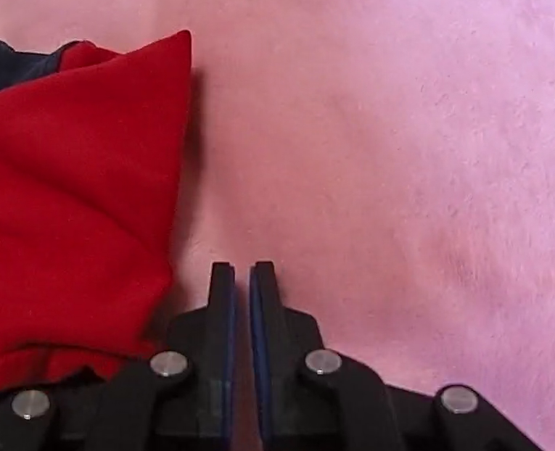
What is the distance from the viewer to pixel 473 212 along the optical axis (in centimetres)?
11.6

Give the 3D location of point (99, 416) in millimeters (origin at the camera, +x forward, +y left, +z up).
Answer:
(64, 28, -32)

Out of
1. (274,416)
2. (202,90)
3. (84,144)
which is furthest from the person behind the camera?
(202,90)

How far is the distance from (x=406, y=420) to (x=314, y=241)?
5.9 cm

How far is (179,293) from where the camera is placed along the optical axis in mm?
124

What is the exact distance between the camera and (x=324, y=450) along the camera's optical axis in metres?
0.072

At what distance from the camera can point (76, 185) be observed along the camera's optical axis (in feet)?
0.395

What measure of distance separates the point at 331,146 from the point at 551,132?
0.072 m

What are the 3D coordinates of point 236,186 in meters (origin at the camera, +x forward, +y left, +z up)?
(0.131, 0.012, 0.011)

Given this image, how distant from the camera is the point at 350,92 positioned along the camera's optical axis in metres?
0.135

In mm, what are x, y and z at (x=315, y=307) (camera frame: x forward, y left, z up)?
(116, -10, -22)

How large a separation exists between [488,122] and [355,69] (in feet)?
0.154

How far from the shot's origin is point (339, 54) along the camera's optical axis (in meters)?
0.140

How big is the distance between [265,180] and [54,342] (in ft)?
0.252

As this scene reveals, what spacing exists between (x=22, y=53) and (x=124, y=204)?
0.105 metres

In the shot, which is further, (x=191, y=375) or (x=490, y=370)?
(x=490, y=370)

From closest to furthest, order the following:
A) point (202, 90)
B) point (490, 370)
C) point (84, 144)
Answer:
point (490, 370) < point (84, 144) < point (202, 90)

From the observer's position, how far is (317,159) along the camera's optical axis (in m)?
0.130

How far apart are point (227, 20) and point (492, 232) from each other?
120 millimetres

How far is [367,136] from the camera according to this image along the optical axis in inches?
5.08

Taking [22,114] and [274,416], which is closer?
[274,416]

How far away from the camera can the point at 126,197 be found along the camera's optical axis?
0.121 meters
